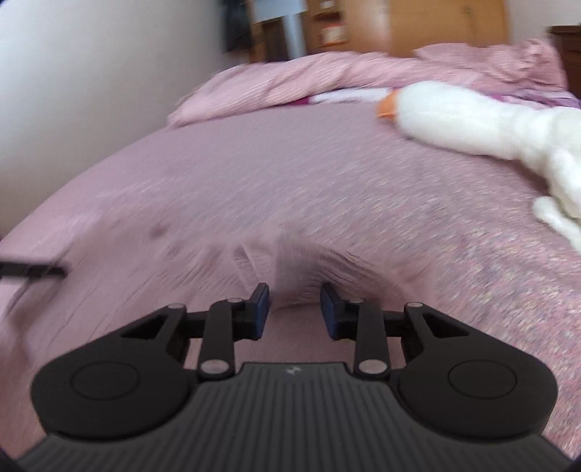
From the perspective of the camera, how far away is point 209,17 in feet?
7.50

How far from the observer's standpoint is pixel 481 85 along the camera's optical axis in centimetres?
71.0

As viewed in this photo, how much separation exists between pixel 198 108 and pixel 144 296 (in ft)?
3.02

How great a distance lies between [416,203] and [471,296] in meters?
0.14

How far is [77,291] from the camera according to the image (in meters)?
0.25

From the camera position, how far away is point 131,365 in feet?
0.17

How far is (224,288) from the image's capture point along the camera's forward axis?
220mm

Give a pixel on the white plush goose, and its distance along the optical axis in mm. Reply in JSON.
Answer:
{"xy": [472, 119], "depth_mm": 333}

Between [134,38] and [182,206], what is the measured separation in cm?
232.2

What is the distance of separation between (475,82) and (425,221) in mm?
867

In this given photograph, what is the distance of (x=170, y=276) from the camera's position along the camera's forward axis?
25.5 cm

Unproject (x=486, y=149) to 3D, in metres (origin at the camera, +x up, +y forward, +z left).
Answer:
(0.123, 0.337, -0.304)

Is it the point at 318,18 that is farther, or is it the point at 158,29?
the point at 318,18

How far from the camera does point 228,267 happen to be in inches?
9.85

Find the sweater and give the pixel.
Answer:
[290,261]

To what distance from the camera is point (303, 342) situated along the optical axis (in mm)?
160

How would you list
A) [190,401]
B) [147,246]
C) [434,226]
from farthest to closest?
[147,246] → [434,226] → [190,401]

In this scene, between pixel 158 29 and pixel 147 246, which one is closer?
pixel 147 246

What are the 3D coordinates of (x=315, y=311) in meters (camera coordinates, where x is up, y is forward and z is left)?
(-0.058, 0.178, -0.013)
